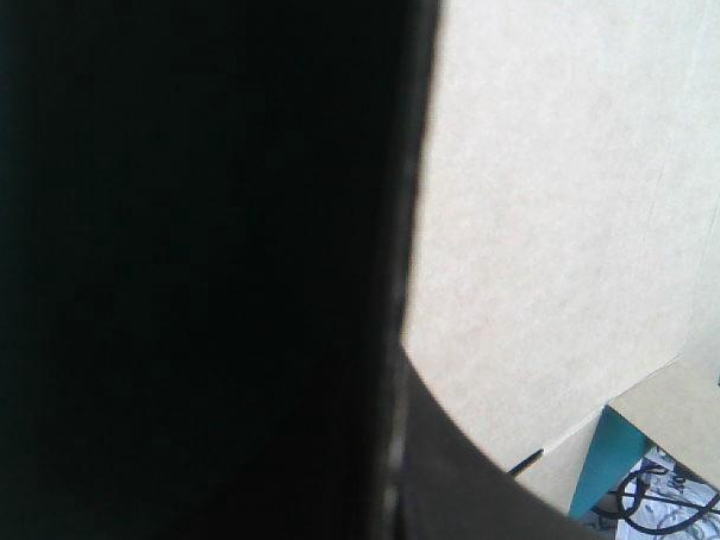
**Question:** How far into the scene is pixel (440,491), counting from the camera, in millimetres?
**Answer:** That's 70 millimetres.

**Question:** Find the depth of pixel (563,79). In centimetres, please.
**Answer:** That's 17.0 centimetres.

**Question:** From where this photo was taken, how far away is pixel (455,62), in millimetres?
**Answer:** 136 millimetres, roughly.

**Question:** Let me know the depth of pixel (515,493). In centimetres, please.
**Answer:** About 7.0 centimetres.

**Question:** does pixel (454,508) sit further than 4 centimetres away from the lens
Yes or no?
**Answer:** Yes.

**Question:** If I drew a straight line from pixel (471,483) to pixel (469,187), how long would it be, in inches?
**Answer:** I'd say 3.9 inches.

